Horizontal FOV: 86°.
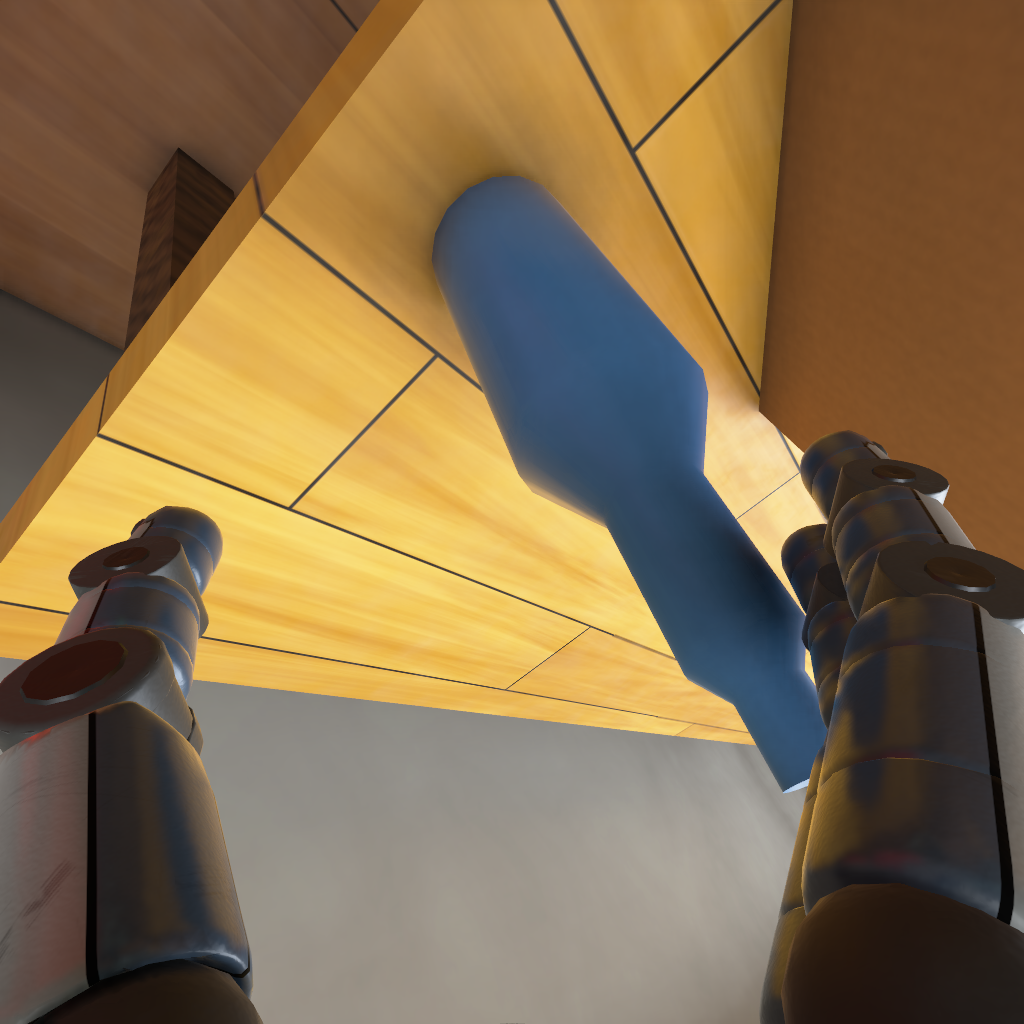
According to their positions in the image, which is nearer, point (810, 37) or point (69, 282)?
point (810, 37)

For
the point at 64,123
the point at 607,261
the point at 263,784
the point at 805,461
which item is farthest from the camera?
the point at 64,123

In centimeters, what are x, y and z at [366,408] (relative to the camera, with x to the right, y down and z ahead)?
(-7.9, -5.6, 29.7)

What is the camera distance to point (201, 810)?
0.06 metres

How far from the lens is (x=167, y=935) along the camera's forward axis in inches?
1.86

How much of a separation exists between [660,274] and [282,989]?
2.190 feet

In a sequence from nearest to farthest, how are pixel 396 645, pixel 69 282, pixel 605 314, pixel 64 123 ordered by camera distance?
1. pixel 605 314
2. pixel 396 645
3. pixel 64 123
4. pixel 69 282

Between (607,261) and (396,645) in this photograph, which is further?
(396,645)

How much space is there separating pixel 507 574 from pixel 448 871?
0.50m

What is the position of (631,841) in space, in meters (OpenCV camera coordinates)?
(0.243, 0.670, 1.117)

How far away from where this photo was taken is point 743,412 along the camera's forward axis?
42.3 centimetres

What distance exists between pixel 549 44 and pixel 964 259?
18.2 centimetres

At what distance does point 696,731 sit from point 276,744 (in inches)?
33.59

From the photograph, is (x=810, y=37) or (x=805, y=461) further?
(x=810, y=37)

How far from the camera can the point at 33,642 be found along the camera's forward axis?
0.33 metres

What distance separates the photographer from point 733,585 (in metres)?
0.13

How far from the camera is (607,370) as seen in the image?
15.5 cm

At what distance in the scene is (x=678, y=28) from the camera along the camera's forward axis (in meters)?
0.22

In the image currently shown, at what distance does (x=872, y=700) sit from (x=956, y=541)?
3.8 centimetres

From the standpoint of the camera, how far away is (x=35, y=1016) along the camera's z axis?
1.63 inches

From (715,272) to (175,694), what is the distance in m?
0.33

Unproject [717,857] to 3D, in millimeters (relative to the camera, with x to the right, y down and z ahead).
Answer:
(513, 862, 1371)

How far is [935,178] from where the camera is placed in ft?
0.69
